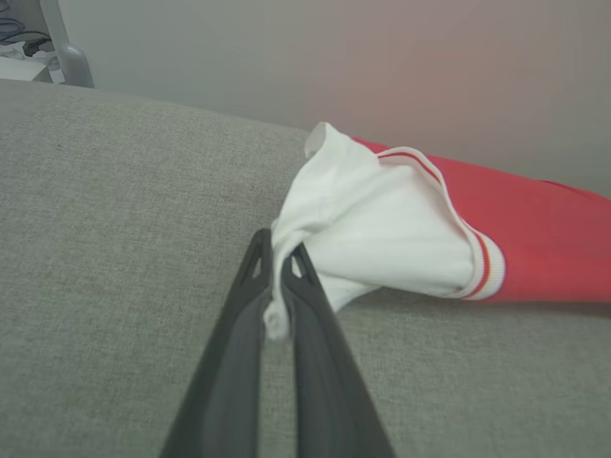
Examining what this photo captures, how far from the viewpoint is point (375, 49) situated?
0.410 m

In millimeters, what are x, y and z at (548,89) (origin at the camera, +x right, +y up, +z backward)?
(327, 189, -443)

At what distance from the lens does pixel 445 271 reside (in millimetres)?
141

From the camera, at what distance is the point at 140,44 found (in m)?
0.408

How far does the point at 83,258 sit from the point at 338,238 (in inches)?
4.88

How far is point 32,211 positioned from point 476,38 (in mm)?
488

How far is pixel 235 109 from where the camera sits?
1.603 feet

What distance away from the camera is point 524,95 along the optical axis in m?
0.452

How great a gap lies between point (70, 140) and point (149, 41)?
31.4 cm

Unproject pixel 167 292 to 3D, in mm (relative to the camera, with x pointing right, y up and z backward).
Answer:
(-67, -31, -144)

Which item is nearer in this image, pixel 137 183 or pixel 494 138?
pixel 137 183

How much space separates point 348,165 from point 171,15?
1.307 ft

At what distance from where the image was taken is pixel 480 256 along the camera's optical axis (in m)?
0.144

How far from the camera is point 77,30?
1.292 ft

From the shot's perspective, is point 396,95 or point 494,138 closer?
point 396,95

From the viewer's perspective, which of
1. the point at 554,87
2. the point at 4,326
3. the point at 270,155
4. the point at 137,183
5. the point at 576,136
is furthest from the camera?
the point at 576,136

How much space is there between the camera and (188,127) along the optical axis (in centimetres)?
22.8

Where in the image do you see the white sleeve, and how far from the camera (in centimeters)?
(367, 229), 13.5 centimeters
